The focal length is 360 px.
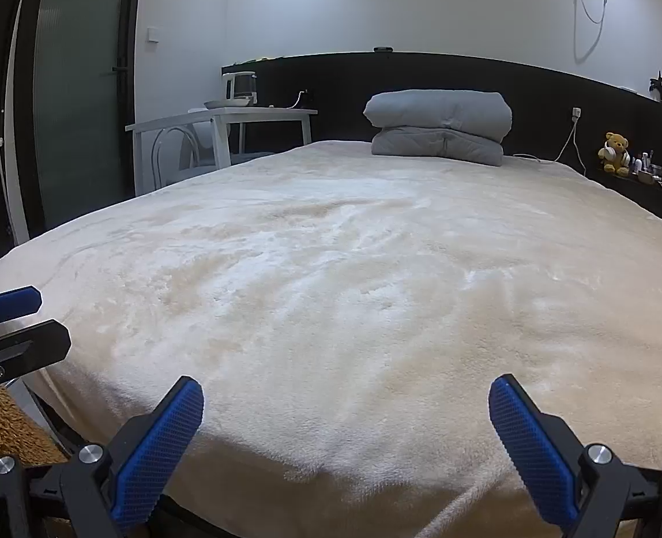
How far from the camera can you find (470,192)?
756 mm

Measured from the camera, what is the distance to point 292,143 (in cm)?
214.4

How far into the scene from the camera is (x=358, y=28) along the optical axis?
1.792 metres

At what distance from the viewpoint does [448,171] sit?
1.044 meters

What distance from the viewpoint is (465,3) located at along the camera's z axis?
152.9 cm

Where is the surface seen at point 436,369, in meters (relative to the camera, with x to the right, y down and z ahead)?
(0.077, 0.073, 0.241)

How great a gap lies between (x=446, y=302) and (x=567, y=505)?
261mm

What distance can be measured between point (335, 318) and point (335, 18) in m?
2.201

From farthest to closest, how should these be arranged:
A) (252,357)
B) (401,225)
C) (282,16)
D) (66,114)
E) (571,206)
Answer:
(282,16), (66,114), (571,206), (401,225), (252,357)

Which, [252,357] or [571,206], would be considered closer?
[252,357]

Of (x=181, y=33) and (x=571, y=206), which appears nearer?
(x=571, y=206)

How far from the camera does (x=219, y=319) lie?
0.308 metres

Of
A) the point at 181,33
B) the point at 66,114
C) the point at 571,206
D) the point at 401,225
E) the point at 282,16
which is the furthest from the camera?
the point at 282,16

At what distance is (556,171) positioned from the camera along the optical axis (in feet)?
4.250

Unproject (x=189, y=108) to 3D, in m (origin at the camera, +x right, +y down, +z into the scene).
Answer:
(-0.872, -0.986, 1.889)

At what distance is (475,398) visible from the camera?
0.216 metres

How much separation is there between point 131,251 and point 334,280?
261mm

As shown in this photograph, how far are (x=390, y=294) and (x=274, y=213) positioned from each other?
29.0 centimetres

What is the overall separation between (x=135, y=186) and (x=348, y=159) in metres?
1.013

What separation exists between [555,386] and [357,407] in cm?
14.9

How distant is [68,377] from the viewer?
10.59 inches

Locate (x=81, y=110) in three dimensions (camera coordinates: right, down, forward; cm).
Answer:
(-113.7, -72.9, 119.0)

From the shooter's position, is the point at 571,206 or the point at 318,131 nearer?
the point at 571,206
